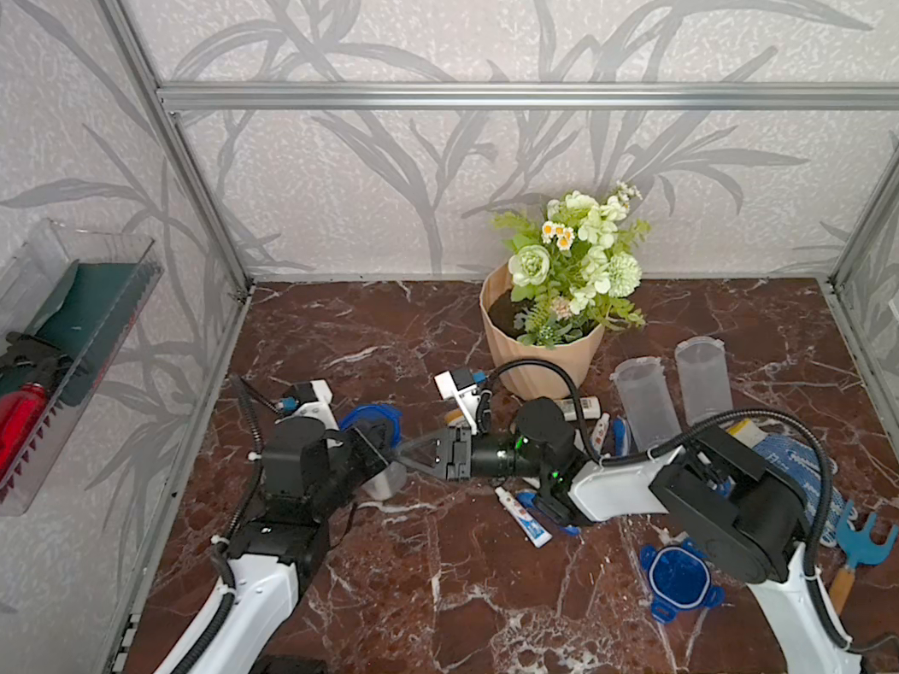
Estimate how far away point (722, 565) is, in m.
0.575
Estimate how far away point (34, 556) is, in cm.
75.2
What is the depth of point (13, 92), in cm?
71.7
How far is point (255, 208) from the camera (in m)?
1.143
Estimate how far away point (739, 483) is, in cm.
59.8
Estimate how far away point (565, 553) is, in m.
0.891
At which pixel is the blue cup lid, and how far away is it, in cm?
(679, 576), 86.5 cm
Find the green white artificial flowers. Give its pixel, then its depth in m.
(572, 273), 0.859 m
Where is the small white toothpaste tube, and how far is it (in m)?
(541, 538), 0.900 m
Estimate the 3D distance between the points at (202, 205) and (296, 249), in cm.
18.6
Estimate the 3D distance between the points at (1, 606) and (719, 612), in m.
0.862
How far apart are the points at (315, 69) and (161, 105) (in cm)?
23.9
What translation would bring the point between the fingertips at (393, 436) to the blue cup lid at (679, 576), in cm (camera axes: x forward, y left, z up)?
1.4, -39.1, -19.5
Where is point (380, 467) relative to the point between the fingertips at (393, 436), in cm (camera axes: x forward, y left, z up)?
-10.8, -0.6, -2.0
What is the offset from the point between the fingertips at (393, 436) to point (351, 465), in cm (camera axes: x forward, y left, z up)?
-11.7, 2.6, -1.6
